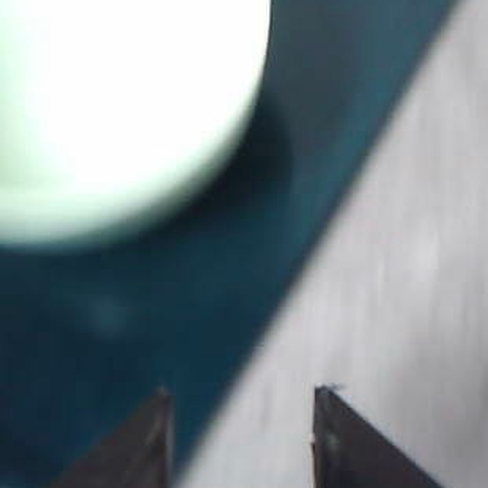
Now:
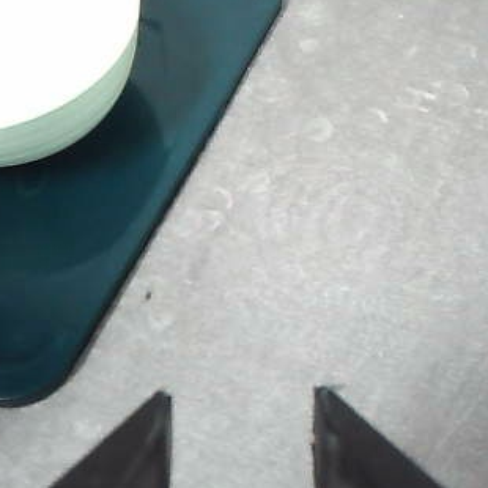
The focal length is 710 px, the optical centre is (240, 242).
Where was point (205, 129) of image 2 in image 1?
[352, 167]
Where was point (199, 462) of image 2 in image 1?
out of view
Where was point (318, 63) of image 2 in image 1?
out of view
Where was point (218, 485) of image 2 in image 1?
out of view
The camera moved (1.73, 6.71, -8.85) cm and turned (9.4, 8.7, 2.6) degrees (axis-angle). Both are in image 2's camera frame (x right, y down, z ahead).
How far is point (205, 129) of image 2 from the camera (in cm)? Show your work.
In image 1: (352, 167)
Lens distortion: small
Without the rotation = (352, 167) rotated by (-9.4, -8.7, -2.6) degrees = (242, 282)
Shift in y = 282 - 129 = 153 px
Pixels from centre = 282 - 242 = 40 px
Depth = (focal length * move down - pixels from centre * move ahead) / shift = (710 * 6.71 - 40 * (-8.85)) / 153 = (4764.1 - (-354)) / 153 = 5118.1 / 153 = 33.5 cm
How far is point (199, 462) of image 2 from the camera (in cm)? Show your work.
In image 1: out of view, so can't triangulate
Depth ≈ 26.6 cm
